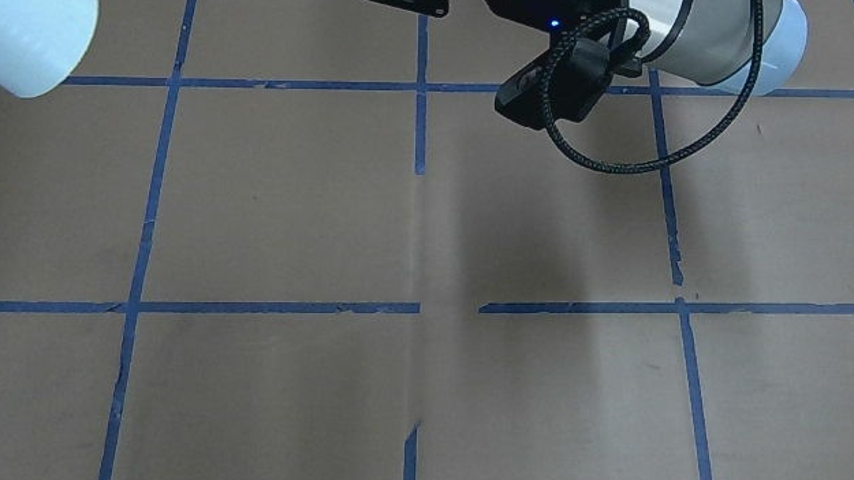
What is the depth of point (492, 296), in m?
0.861
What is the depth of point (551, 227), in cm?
90.0
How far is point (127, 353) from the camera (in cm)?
81.7
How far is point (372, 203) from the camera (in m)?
0.904
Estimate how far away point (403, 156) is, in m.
0.931
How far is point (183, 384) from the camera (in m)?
0.808
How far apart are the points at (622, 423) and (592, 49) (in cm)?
41.2
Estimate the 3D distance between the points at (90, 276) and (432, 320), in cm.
31.0
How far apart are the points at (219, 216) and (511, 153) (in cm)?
28.6
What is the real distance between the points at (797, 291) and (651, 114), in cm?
22.7
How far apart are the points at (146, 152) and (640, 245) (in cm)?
48.2
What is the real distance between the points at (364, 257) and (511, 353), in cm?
16.1
